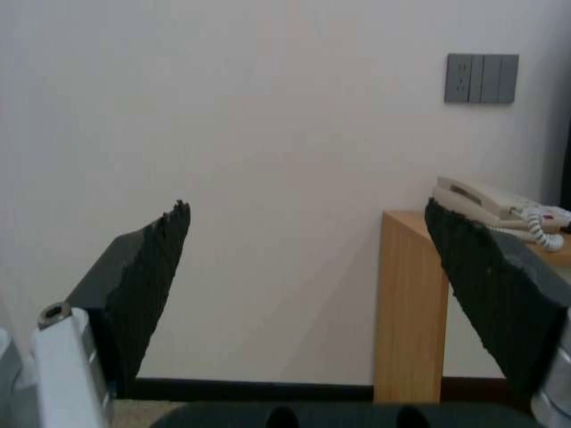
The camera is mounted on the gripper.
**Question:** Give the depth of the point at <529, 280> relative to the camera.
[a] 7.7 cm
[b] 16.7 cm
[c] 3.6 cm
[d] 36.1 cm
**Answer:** a

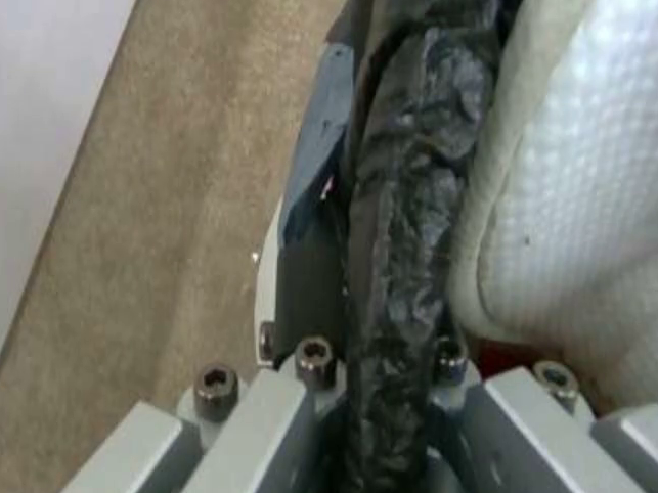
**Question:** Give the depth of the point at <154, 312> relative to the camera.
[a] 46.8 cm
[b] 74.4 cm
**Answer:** a

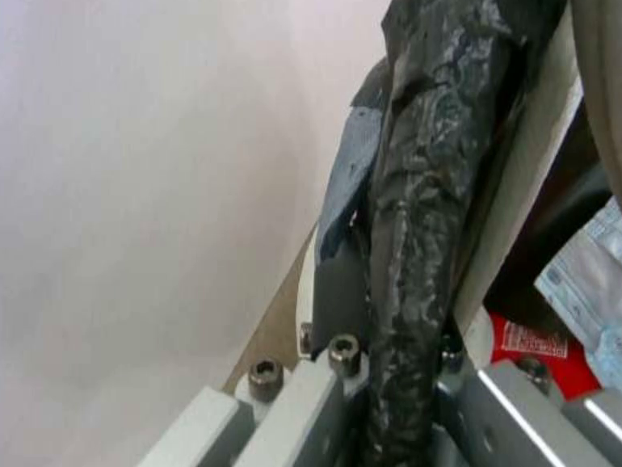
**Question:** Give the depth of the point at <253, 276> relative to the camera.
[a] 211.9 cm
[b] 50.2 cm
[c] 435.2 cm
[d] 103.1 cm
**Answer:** b

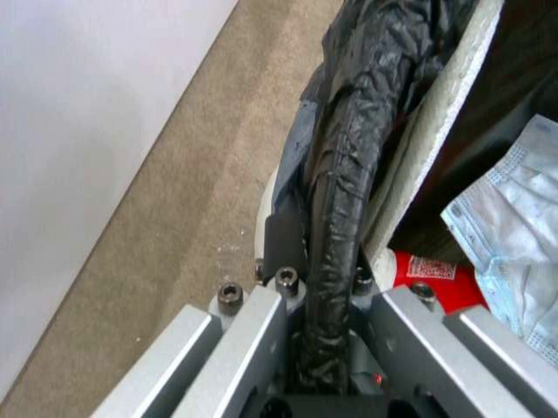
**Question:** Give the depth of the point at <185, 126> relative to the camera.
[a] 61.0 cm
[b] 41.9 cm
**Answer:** a

